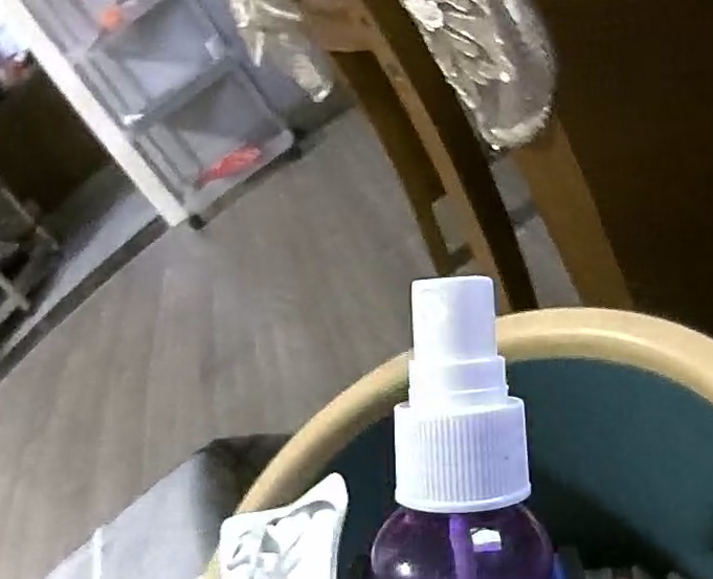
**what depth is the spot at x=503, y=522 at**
4 in

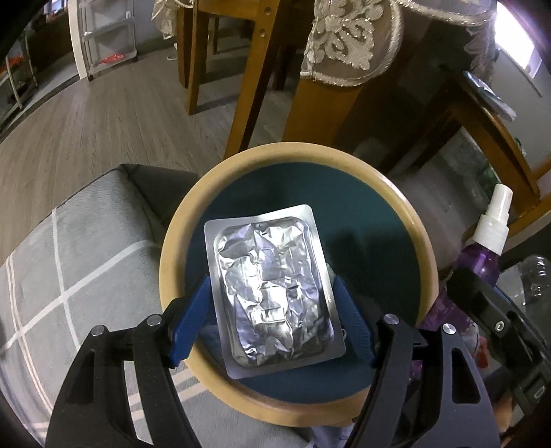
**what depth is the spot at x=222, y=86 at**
28 in

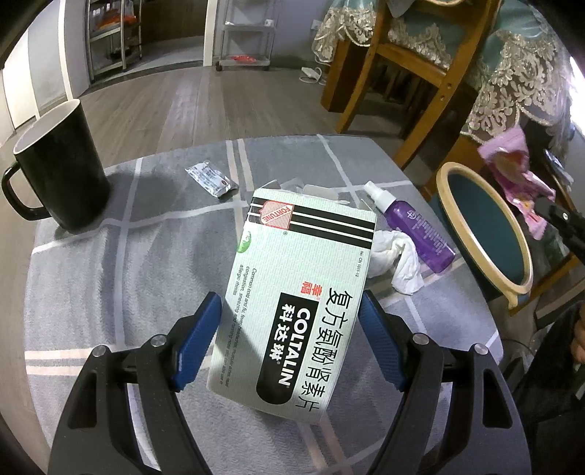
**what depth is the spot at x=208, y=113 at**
29 in

